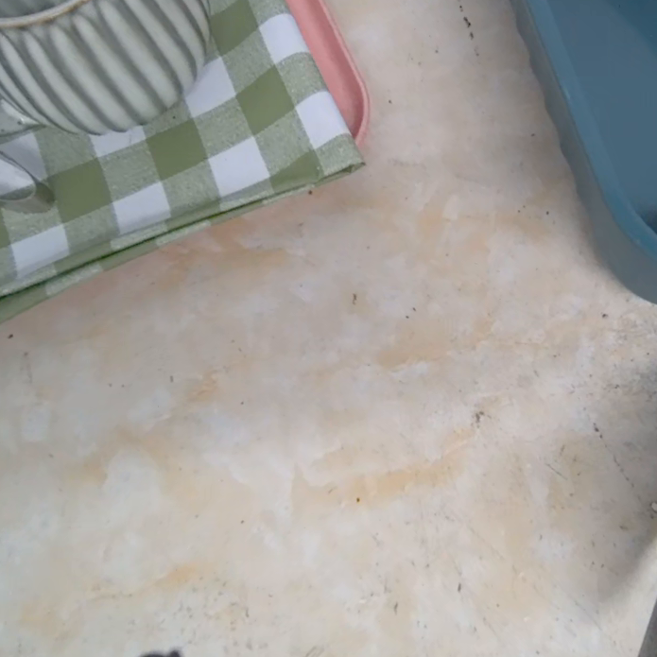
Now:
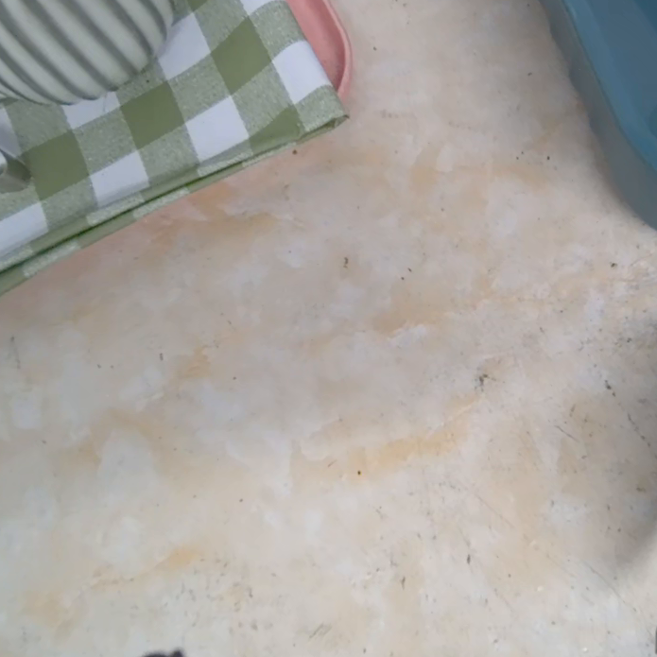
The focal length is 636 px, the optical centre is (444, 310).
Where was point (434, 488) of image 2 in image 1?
[429, 518]
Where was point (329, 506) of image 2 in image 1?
[327, 531]
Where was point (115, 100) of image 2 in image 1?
[142, 133]
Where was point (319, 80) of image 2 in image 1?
[339, 129]
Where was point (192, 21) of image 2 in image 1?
[219, 64]
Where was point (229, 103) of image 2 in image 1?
[251, 143]
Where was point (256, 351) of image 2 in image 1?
[264, 378]
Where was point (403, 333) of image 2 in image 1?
[405, 368]
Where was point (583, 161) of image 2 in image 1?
[579, 217]
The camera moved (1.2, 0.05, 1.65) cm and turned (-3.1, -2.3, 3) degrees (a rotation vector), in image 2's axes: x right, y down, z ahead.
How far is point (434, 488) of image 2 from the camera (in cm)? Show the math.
Same point in image 1: (429, 518)
Lens distortion: small, but non-square pixels can throw off triangulation
Estimated depth ≈ 25.1 cm
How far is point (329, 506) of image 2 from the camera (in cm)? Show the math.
Same point in image 1: (327, 531)
Lens distortion: small, but non-square pixels can throw off triangulation
Estimated depth ≈ 25.1 cm
